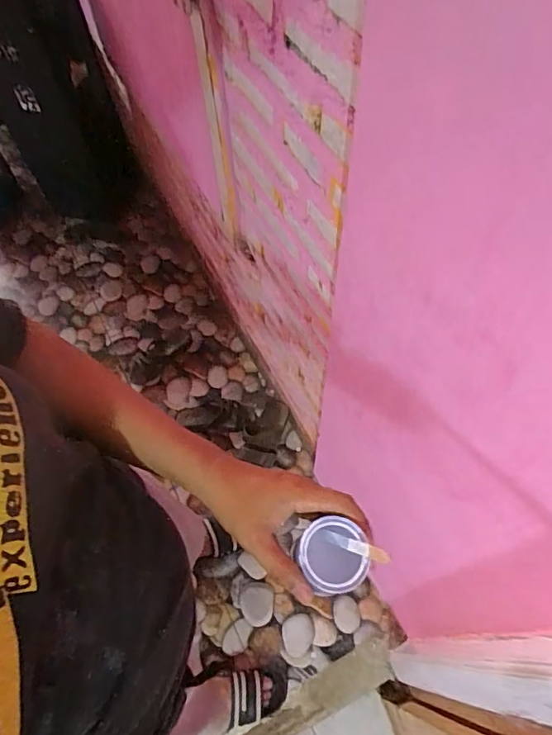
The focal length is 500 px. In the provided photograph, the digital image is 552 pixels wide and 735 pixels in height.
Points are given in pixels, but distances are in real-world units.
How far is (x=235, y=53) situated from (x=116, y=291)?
1293mm

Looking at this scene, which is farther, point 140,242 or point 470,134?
point 140,242

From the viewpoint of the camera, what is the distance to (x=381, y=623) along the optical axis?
1.268 metres

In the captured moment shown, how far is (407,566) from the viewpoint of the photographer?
94.6cm

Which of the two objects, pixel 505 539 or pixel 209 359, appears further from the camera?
pixel 209 359

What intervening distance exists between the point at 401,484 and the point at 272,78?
63.0cm

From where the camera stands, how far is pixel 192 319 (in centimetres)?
179.9

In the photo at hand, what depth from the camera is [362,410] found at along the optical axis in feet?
2.760

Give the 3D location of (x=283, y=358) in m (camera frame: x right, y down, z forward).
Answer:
(0.021, -0.025, 1.321)

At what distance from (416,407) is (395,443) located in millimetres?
146

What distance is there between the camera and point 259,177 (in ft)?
2.942

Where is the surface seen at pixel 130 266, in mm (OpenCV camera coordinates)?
(-573, -400, 1963)

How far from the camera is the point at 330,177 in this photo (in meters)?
0.634

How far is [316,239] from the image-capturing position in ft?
2.531

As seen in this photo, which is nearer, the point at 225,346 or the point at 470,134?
the point at 470,134

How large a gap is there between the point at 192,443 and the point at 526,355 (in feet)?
0.970

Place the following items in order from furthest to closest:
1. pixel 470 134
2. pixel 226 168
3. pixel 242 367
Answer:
pixel 242 367
pixel 226 168
pixel 470 134

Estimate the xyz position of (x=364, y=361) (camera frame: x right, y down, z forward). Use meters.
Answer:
(0.130, -0.009, 0.725)

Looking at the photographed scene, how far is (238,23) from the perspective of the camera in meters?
0.694

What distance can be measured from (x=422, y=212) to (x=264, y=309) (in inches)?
32.77

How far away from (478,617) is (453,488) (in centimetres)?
23.9

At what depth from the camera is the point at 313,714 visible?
3.937 feet

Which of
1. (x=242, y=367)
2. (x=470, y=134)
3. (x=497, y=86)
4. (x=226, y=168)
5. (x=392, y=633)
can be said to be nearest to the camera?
(x=497, y=86)
